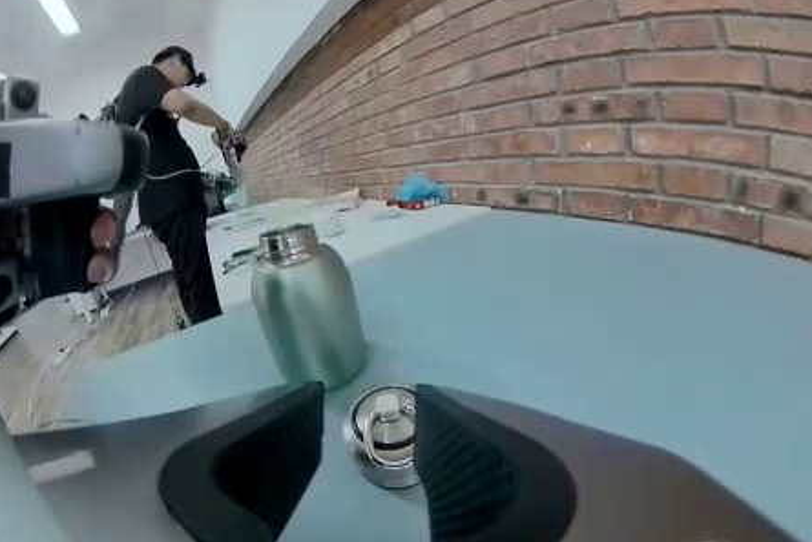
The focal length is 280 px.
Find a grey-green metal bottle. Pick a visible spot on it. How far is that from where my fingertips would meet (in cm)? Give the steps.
Where the fingertips would meet: pixel (355, 399), depth ≈ 10.7 cm
Grey-green metal bottle: pixel (303, 287), depth ≈ 17.0 cm
Ahead = object depth - fingertip depth = 17.0 - 10.7 = 6.3 cm
Right of the fingertips ≈ -3.6 cm
Down from the fingertips ≈ -4.1 cm
Total distance = sqrt(ahead^2 + right^2 + down^2) = sqrt(6.3^2 + (-3.6)^2 + (-4.1)^2) = 8.3 cm
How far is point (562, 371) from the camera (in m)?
0.17
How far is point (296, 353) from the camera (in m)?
0.18
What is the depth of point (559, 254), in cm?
32.9
